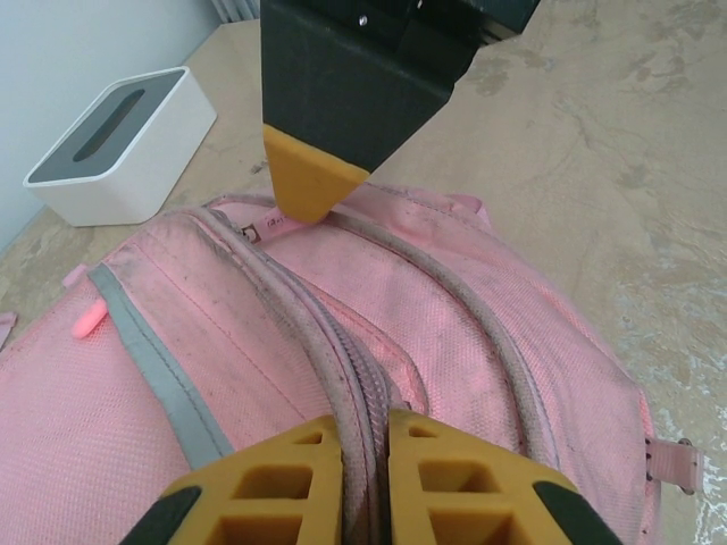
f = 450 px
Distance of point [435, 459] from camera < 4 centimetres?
No.
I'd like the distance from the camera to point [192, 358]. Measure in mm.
150 millimetres.
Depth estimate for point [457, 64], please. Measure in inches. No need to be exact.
4 inches.
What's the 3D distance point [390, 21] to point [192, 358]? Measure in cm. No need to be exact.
12 centimetres.
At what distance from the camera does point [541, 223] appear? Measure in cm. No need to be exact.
30 centimetres.
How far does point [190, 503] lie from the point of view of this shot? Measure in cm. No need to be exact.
6 centimetres.
